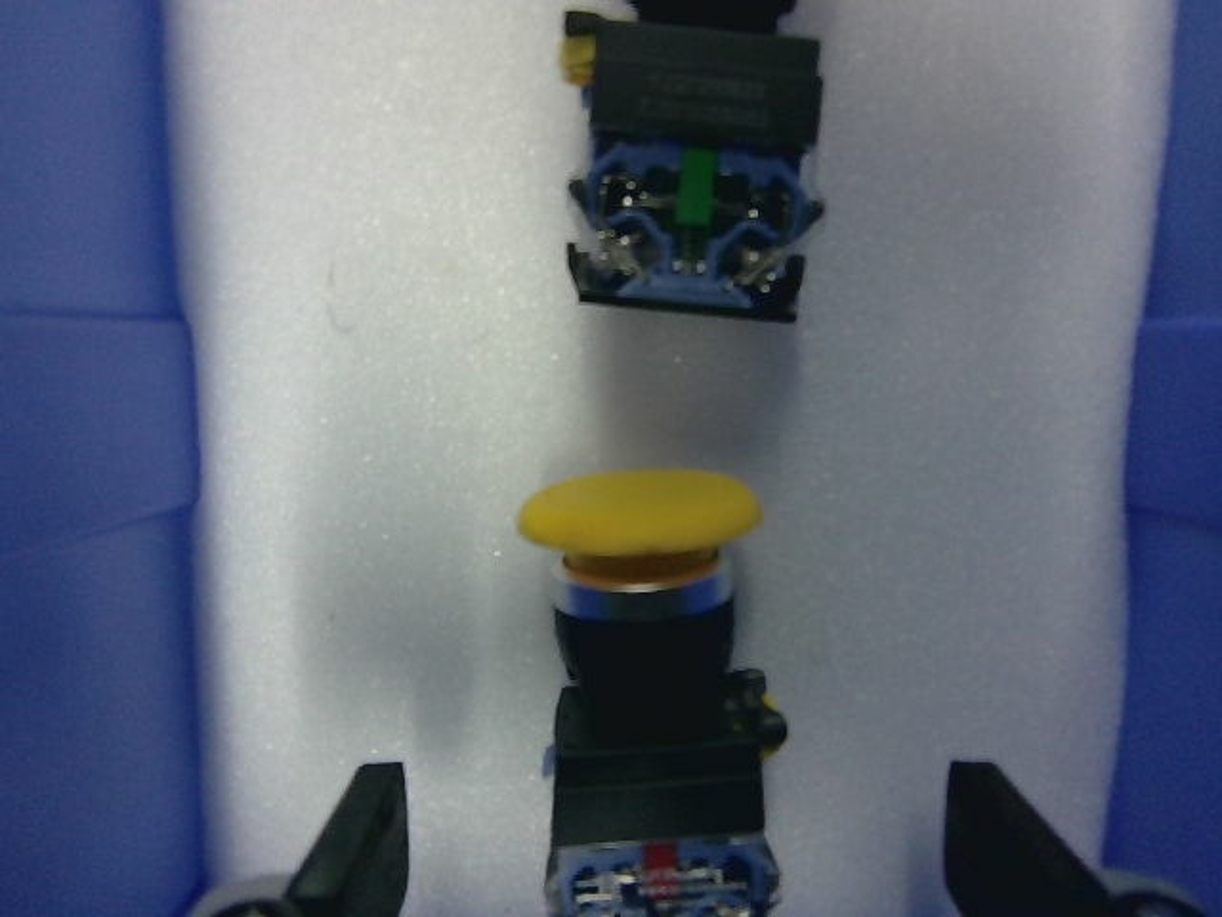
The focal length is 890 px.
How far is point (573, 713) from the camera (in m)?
0.148
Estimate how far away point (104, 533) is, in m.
0.134
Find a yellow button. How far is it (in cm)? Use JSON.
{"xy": [621, 514], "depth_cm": 14.5}
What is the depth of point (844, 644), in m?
0.165
